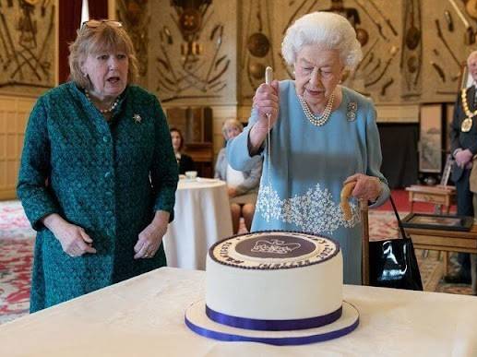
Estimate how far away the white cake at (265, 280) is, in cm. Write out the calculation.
Edge pixels: (204, 281), (342, 281)
True size ≈ 25.0 cm
Size in pixels = 342 - 204 = 138 px
Focal length ≈ 590 px
Distance = focal length · true size / size in pixels = 590 · 25.0 / 138 = 106.9 cm
